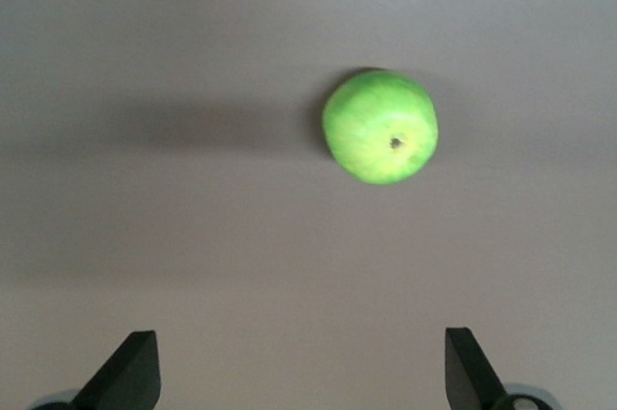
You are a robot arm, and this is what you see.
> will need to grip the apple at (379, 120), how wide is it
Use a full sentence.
The apple at (379, 120) measures 7.5 cm across.
